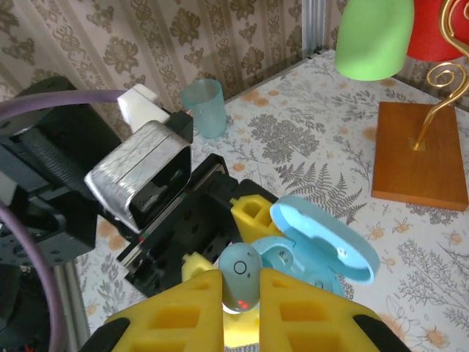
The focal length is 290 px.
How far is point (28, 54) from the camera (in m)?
0.47
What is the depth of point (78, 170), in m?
0.19
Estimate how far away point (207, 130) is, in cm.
56.0
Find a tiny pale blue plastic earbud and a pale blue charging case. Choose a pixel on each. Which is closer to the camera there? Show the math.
Tiny pale blue plastic earbud: at (239, 264), depth ≈ 9.1 cm
Pale blue charging case: at (319, 248), depth ≈ 15.0 cm
Depths: 9.1 < 15.0
Closer: tiny pale blue plastic earbud
